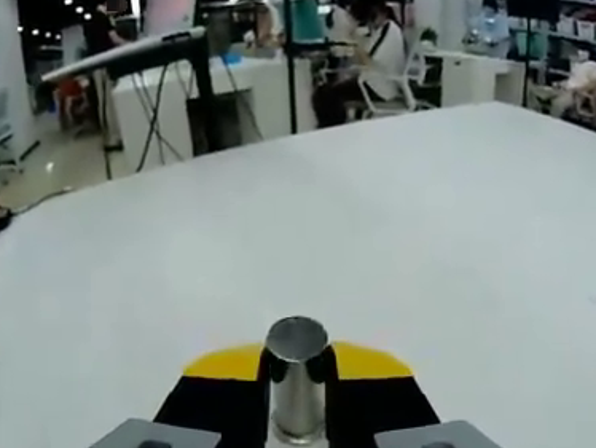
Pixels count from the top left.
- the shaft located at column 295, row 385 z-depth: 10.8 centimeters
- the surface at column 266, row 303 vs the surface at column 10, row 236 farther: The surface at column 10, row 236
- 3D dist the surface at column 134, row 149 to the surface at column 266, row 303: 183.1 centimeters
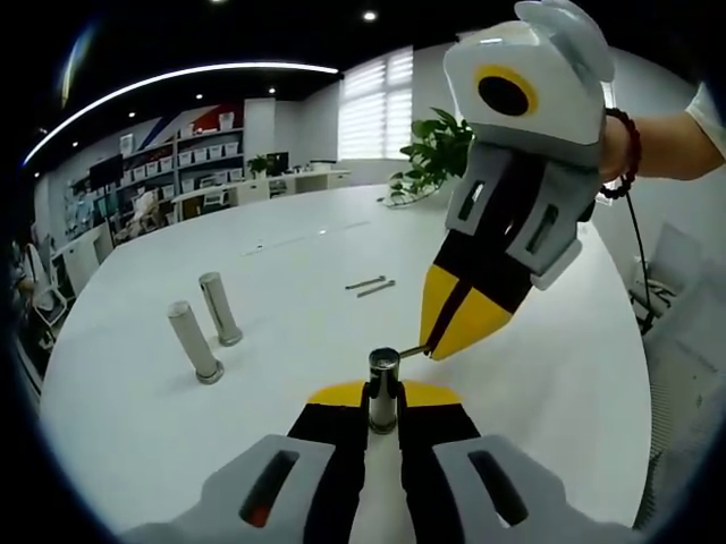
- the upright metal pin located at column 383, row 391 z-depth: 10.7 centimeters
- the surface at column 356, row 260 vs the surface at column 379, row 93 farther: The surface at column 379, row 93
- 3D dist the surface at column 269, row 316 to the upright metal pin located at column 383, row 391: 16.1 centimeters
